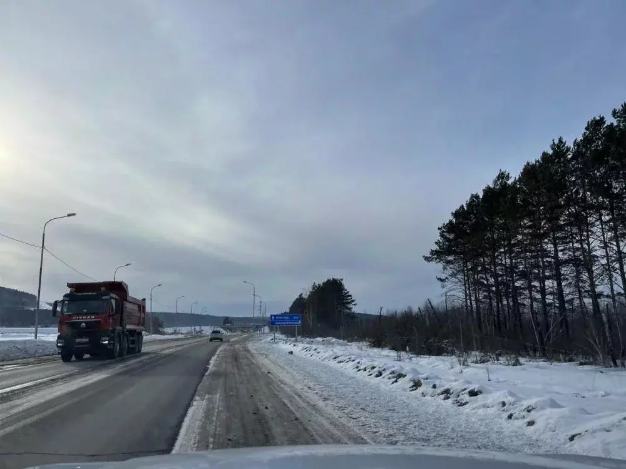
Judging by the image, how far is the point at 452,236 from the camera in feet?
137

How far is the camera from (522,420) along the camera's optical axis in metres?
8.26

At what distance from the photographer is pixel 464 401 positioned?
10188 millimetres

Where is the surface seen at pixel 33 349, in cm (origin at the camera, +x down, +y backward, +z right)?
(796, -3297, -1937)

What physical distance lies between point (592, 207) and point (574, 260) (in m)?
3.17

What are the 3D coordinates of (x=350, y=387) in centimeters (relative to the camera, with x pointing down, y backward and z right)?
(453, -1407, 110)

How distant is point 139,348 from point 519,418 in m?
30.0

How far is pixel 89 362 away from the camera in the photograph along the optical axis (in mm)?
23891

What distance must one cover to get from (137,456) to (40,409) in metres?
4.92

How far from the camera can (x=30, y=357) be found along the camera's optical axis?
28953 millimetres

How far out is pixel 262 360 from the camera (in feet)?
88.0

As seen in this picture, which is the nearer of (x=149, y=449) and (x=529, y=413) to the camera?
(x=149, y=449)

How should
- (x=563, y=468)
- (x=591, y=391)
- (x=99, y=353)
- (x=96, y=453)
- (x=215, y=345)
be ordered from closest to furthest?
(x=563, y=468) < (x=96, y=453) < (x=591, y=391) < (x=99, y=353) < (x=215, y=345)

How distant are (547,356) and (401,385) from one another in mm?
11329

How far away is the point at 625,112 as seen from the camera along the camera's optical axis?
2320cm

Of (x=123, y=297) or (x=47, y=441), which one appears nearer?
(x=47, y=441)

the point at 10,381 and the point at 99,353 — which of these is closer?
the point at 10,381

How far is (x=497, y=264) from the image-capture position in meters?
36.6

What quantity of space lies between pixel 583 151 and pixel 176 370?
2297 cm

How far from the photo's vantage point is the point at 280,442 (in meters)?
6.91

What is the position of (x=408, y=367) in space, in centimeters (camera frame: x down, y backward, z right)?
(447, -1599, 321)

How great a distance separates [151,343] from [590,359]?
46786mm

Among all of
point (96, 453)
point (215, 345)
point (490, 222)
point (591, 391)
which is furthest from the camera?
point (215, 345)
